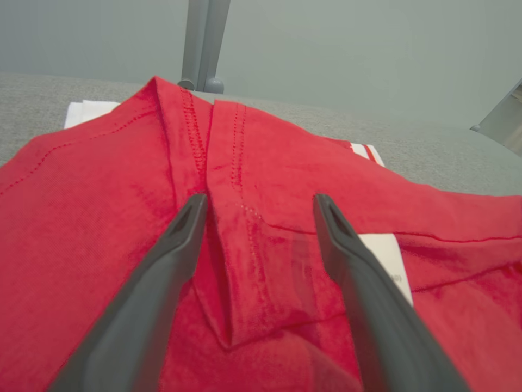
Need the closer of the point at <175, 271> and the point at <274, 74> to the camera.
The point at <175, 271>

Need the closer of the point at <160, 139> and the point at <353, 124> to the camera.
The point at <160, 139>

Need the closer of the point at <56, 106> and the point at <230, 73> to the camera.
The point at <56, 106>

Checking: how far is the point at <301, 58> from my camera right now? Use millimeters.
555 mm

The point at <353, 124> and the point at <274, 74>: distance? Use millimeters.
379 mm

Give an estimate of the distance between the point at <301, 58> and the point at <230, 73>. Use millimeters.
158 mm

